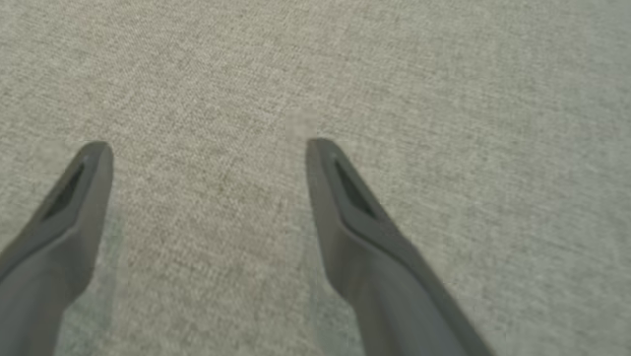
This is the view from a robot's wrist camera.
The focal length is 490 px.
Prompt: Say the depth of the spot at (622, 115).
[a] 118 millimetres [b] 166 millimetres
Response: b

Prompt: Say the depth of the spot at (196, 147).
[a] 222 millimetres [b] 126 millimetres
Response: b

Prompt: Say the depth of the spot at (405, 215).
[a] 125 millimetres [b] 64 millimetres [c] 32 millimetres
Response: a

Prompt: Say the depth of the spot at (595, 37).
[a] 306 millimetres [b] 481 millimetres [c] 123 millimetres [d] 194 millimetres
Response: d

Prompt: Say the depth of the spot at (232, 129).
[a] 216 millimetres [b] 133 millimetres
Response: b

